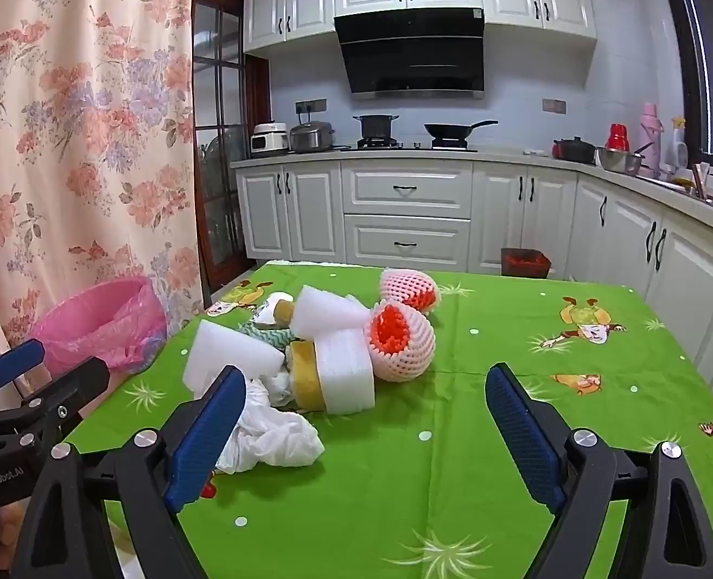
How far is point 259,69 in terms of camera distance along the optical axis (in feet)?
6.965

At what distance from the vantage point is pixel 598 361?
34.8 centimetres

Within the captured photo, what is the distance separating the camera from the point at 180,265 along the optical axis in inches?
32.44

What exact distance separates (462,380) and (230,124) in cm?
247.1

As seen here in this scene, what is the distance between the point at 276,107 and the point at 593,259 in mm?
2402

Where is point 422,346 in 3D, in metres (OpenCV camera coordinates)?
(0.066, 0.057, 0.331)

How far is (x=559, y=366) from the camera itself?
35.4cm

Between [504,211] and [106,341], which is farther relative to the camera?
[504,211]

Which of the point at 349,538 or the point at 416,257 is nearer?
the point at 349,538

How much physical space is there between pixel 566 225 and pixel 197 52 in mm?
2567

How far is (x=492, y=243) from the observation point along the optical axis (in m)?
1.719

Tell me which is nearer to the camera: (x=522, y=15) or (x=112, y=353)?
(x=112, y=353)

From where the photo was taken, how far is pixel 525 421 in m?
0.084

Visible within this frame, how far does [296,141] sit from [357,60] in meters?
0.681

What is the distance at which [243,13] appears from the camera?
1.788m

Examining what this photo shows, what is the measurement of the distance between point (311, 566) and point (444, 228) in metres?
1.758

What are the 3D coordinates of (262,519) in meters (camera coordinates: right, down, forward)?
(-0.078, 0.189, 0.220)

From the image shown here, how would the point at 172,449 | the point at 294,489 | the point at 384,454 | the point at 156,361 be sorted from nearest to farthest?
the point at 172,449, the point at 294,489, the point at 384,454, the point at 156,361

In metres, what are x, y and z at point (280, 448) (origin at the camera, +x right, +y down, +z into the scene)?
(-0.062, 0.130, 0.248)

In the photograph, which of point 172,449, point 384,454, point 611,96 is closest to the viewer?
point 172,449

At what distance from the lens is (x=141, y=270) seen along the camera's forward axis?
0.673 m

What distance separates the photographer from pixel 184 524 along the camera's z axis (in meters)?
0.205

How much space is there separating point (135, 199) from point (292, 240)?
1476 mm
